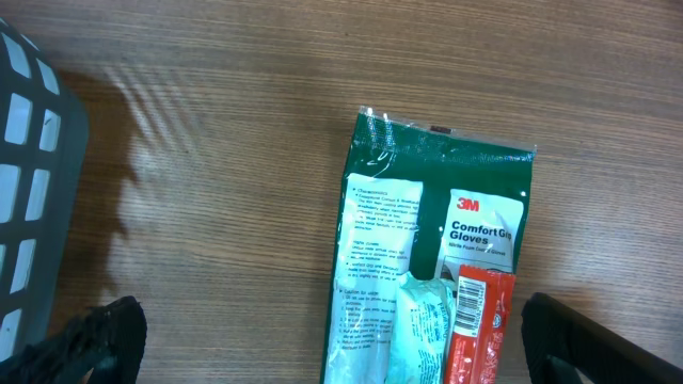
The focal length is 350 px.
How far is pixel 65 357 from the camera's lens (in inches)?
2.47

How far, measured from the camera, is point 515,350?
8.9cm

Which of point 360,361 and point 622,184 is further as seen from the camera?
point 622,184

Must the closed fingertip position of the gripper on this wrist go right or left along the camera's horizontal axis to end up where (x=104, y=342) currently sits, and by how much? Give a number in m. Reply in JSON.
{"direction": "left", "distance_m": 0.051}

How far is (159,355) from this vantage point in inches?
8.95

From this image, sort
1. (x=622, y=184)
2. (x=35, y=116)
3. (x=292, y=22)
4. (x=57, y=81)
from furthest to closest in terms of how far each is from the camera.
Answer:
(x=622, y=184)
(x=292, y=22)
(x=57, y=81)
(x=35, y=116)

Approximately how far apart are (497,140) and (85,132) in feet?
0.947

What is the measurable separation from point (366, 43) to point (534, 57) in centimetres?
13.3

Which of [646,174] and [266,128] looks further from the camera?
[646,174]

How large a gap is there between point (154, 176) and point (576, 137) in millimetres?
315

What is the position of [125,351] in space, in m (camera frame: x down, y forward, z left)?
(0.039, 0.083, 0.053)

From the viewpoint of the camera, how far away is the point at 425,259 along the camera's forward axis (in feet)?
0.783

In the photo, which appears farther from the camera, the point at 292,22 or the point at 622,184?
the point at 622,184

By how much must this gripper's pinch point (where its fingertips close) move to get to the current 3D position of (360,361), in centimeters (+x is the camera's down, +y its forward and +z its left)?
(7.5, 12.7, -1.2)

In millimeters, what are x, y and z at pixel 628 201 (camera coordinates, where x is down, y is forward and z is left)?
(7, 273, -227)

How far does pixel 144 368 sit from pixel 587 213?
33.9cm

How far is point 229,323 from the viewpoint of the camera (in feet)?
0.765

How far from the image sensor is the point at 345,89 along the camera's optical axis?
25.0 cm

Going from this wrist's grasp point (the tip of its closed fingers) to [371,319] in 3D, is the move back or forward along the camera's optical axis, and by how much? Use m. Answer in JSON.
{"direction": "forward", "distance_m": 0.131}

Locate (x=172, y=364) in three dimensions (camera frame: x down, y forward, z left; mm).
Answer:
(114, 228, 114)

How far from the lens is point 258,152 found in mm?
241

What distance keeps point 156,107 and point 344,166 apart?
0.442 ft

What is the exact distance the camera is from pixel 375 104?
0.828 feet

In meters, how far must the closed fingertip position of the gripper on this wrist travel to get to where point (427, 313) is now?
0.126

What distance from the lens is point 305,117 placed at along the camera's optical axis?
246mm

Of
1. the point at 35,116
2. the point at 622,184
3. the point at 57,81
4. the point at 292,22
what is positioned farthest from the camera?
the point at 622,184

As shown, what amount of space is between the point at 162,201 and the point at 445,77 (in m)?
0.221
